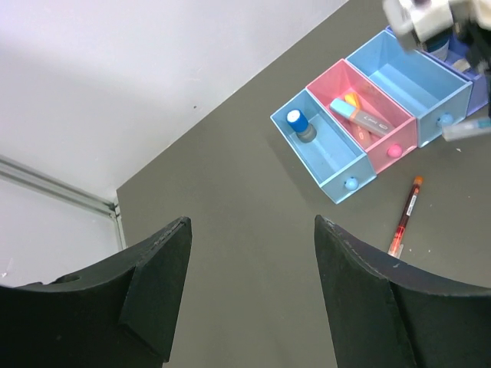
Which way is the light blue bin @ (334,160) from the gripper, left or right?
That's right.
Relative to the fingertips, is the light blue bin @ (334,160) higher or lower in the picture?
In the picture, the light blue bin @ (334,160) appears higher than the fingertips.
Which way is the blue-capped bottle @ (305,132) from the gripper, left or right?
That's right.
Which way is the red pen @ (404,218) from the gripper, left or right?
That's right.
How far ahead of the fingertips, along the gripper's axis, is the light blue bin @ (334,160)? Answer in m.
Roughly 0.266 m.
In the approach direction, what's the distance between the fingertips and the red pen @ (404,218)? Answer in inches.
5.7 in from the fingertips.
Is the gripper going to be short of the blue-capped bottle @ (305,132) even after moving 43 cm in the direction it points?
no
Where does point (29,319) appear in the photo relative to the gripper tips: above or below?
In the photo, point (29,319) is below the gripper tips.
